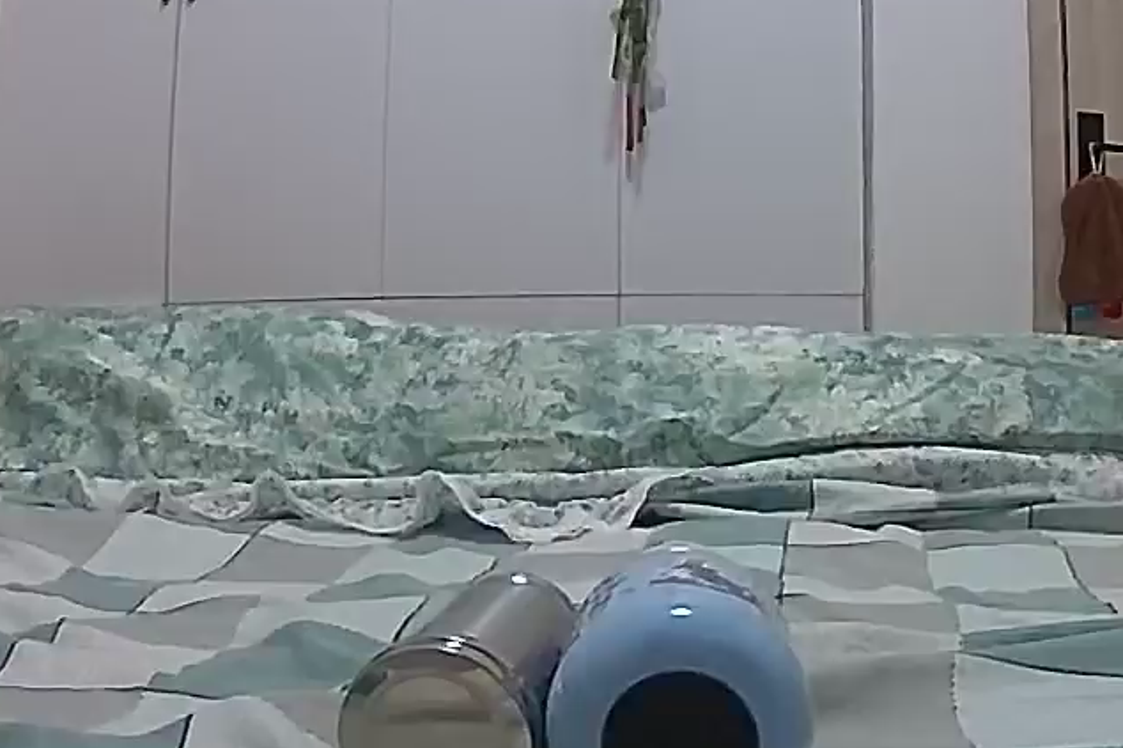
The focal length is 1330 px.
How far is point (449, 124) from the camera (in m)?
2.314
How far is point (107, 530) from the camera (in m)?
0.906
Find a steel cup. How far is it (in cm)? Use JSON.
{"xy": [461, 697], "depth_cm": 39.5}
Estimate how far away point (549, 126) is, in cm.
232.0
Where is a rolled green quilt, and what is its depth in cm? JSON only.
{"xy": [581, 387], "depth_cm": 121.5}
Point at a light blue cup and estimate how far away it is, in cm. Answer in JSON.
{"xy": [682, 715], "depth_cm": 38.5}
